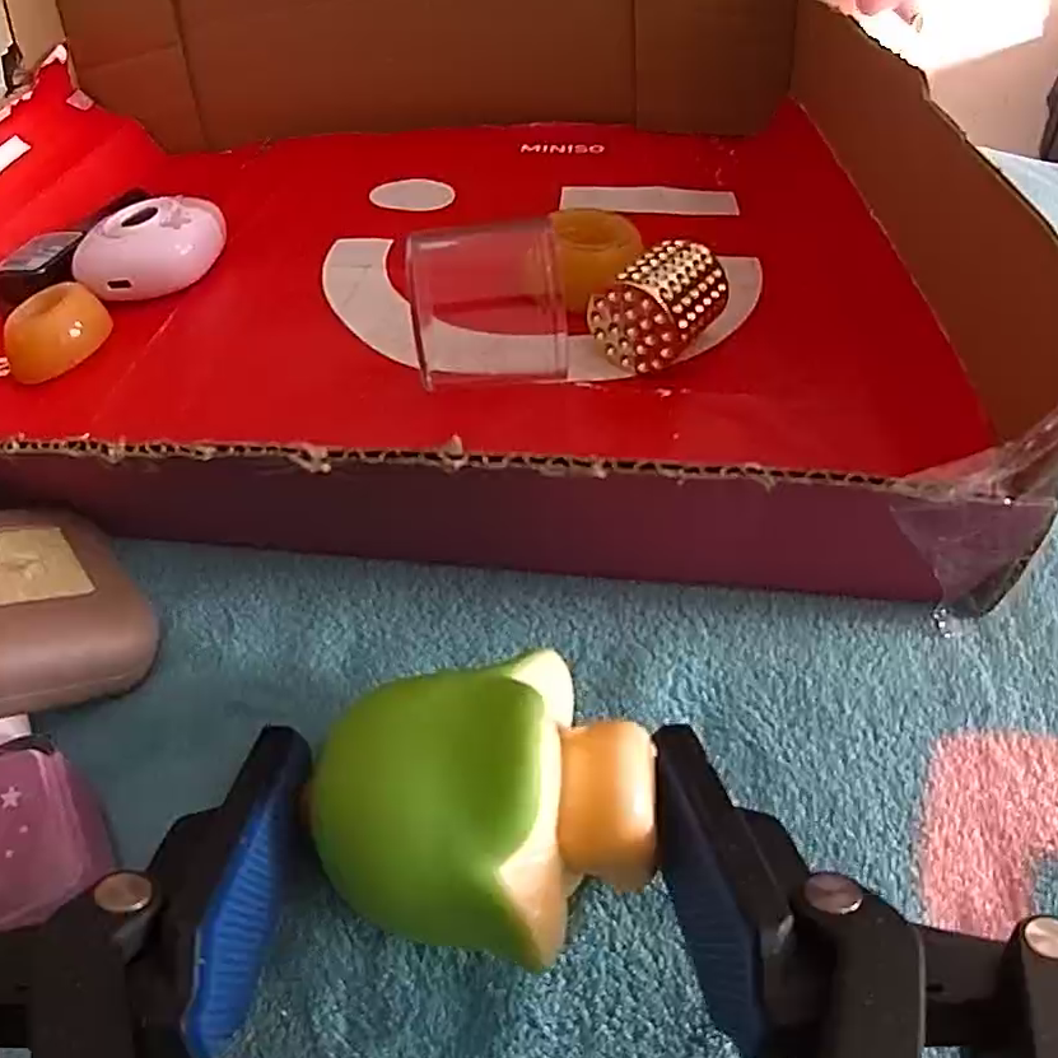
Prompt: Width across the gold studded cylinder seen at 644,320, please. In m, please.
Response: about 0.024 m

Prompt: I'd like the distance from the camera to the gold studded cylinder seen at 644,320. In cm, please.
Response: about 17.6 cm

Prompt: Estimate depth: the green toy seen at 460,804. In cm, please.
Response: about 9.1 cm

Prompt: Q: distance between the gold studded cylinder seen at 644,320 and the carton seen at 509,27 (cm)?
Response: about 20.1 cm

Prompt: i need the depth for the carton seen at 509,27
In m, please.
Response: about 0.281 m

